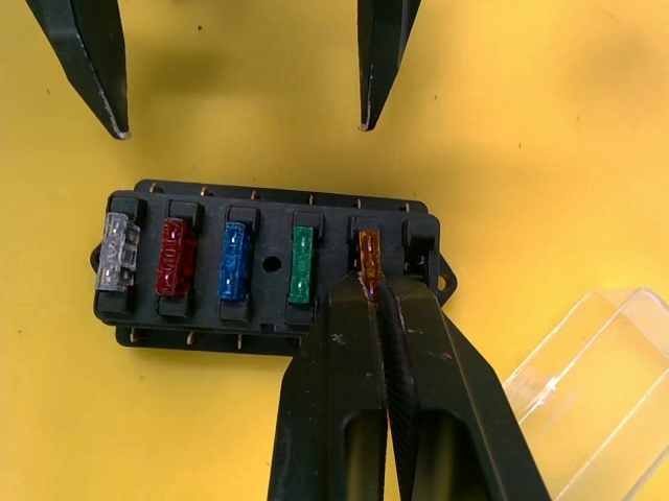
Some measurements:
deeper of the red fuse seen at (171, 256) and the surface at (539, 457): the surface at (539, 457)
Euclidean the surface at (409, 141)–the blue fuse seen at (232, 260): 2.9 inches
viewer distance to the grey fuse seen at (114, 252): 3.8 inches
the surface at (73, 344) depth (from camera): 4.7 inches
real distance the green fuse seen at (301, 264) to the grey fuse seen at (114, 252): 1.7 inches
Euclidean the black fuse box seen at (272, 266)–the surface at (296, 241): 0.4 inches
